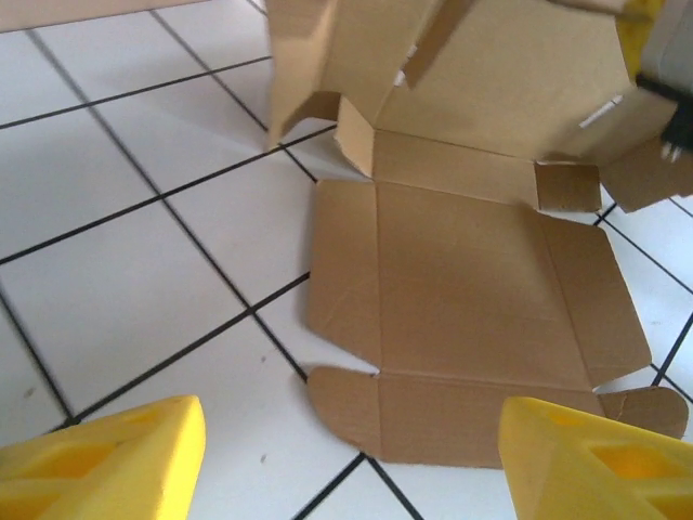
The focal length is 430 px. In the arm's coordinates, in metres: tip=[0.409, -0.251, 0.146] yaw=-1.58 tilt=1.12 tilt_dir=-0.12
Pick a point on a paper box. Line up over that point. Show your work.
Paper box: pixel (466, 293)
Spot straight below the gripper: (281, 503)
Gap right in the picture ~ 0.113 m
Gap up in the picture ~ 0.129 m
Picture right, in the arm's axes = (cos(yaw), sin(yaw)) = (cos(-1.58), sin(-1.58)) = (-0.009, -1.000)
Picture up, in the arm's axes = (-sin(yaw), cos(yaw)) = (1.000, -0.009)
Move = gap right * picture right + gap up * picture up = 0.113 * (-0.009, -1.000) + 0.129 * (1.000, -0.009) = (0.128, -0.114) m
Target = tip + move = (0.409, -0.251) + (0.128, -0.114) = (0.537, -0.365) m
Length of the move = sqrt(0.128**2 + (-0.114)**2) = 0.171 m
Already lined up (within 0.02 m)? 0.171 >= 0.02, so no
